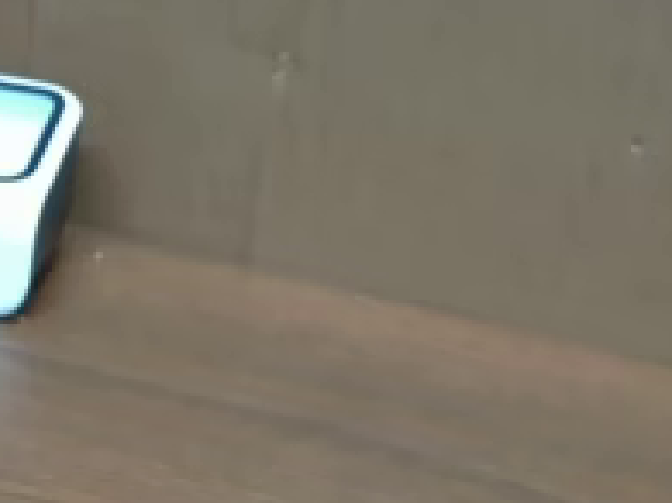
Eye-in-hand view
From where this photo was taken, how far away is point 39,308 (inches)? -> 21.9 inches.
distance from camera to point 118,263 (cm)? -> 62.3 centimetres.
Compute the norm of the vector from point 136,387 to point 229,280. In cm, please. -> 13.4 centimetres.
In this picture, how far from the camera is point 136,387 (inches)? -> 19.7 inches.
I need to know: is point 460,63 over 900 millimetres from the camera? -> No.
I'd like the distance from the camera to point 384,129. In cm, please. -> 61.1 centimetres.
